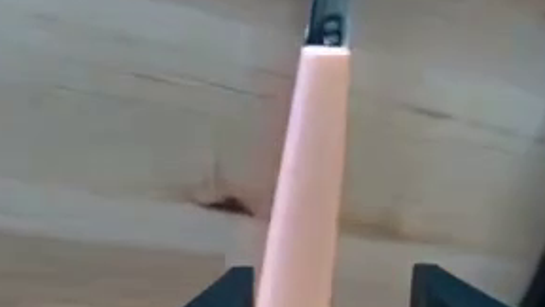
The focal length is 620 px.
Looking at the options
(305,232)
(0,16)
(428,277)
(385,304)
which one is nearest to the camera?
(428,277)

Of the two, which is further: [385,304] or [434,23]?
[385,304]

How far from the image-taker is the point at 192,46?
0.13m

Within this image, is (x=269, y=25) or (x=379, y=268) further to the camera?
(x=379, y=268)

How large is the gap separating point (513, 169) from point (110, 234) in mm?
103

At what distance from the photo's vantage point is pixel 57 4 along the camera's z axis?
0.13m

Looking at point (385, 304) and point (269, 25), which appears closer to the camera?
point (269, 25)

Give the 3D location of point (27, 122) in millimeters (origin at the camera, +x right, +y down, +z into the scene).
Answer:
(-53, -7, 134)

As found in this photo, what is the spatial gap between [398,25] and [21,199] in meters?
0.09

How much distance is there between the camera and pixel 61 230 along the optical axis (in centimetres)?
14.4

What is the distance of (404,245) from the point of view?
0.529 feet

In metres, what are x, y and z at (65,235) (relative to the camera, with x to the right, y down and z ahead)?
(-0.049, 0.020, 0.145)

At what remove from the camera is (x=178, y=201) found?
0.482 ft

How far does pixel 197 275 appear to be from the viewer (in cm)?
15.5

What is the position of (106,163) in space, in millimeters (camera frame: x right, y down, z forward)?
(-38, 3, 140)

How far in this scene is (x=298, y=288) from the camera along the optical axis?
149 millimetres

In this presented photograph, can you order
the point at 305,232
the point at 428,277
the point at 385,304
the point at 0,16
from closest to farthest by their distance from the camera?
the point at 428,277 < the point at 0,16 < the point at 305,232 < the point at 385,304

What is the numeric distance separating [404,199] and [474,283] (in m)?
0.04

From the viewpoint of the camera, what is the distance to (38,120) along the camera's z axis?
0.13 metres

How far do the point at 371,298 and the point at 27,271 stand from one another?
3.50 inches

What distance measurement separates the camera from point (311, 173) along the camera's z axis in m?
0.14

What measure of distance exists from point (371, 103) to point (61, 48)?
0.228 feet

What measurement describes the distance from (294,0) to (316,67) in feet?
0.05
